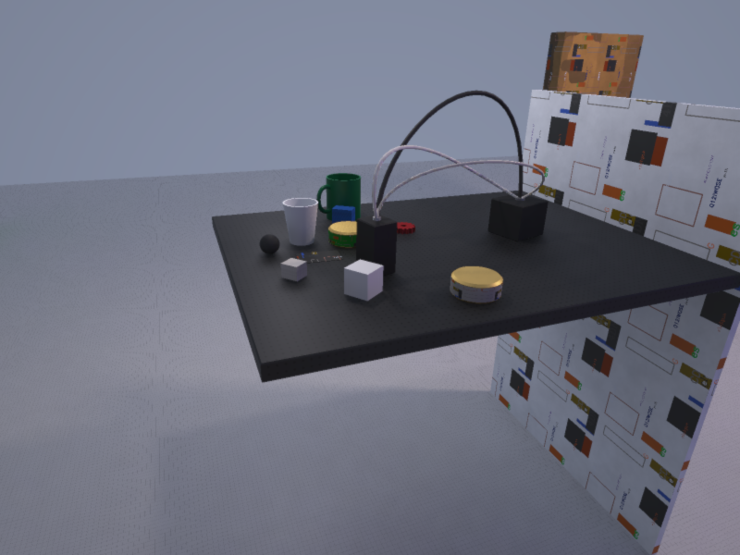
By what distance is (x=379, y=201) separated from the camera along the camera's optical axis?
0.89 meters

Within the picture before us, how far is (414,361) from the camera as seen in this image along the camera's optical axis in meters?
2.03

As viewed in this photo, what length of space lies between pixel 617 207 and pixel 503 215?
1.038ft

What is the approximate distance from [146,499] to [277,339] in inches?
38.82

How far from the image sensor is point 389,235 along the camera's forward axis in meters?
0.89

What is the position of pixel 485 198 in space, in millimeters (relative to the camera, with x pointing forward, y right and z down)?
(1438, 331, -227)

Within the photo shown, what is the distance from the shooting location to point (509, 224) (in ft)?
3.62

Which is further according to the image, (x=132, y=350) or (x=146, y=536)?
(x=132, y=350)

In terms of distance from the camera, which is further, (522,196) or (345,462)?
(345,462)

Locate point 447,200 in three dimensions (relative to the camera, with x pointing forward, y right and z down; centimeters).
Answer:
(141.1, 21.8, -21.8)

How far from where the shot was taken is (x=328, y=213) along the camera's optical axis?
1215 mm

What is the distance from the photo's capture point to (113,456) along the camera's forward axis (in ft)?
5.00

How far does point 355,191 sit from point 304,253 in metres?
0.26

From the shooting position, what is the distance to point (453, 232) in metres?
1.15

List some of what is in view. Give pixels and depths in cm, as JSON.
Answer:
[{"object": "cup", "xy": [301, 220], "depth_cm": 102.2}, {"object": "can", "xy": [343, 234], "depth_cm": 102.5}, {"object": "card", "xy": [319, 256], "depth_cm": 99.3}]

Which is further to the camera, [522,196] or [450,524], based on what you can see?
[450,524]

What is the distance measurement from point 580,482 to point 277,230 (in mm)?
1128

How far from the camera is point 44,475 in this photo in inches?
57.06
